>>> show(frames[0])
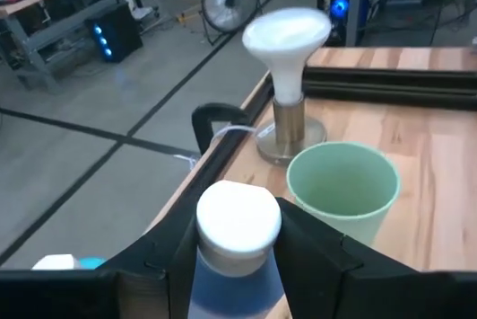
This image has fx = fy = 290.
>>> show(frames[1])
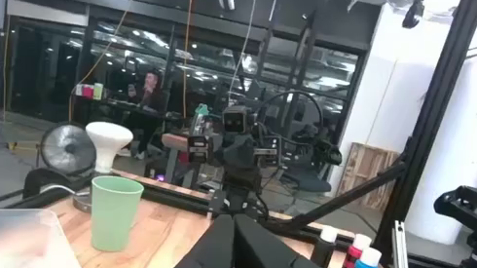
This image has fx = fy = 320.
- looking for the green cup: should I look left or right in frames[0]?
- right
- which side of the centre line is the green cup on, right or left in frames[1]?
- left
